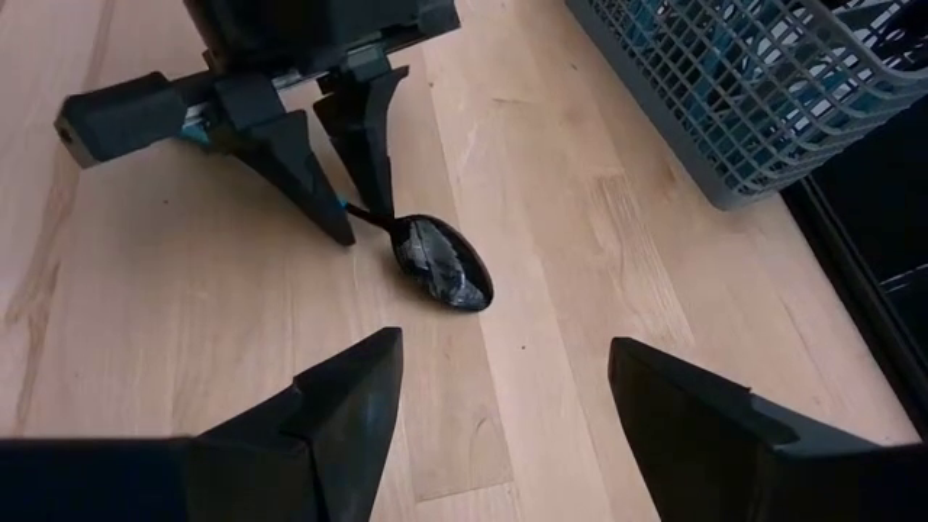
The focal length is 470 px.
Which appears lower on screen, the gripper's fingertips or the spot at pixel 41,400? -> The spot at pixel 41,400 is lower in the image.
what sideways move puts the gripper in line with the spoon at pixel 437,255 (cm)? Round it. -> For the spoon at pixel 437,255: 3 cm left.
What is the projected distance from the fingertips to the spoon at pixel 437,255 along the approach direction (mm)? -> That'd be 132 mm.
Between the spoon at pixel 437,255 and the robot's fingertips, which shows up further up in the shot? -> The spoon at pixel 437,255 is further up in the shot.
